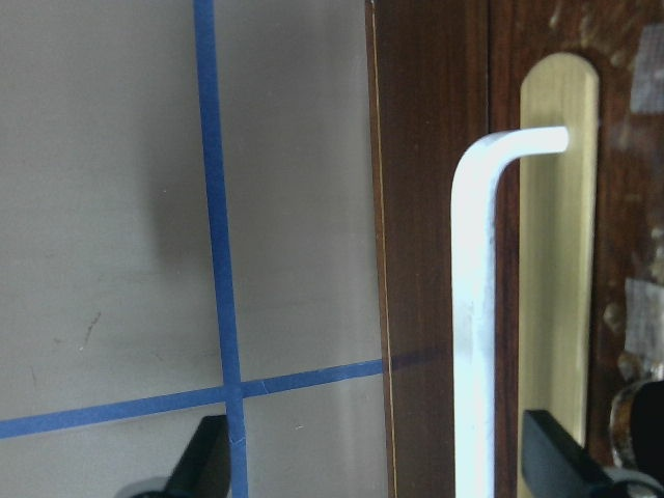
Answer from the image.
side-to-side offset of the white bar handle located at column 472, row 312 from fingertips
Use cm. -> Best guess: 2.8 cm to the right.
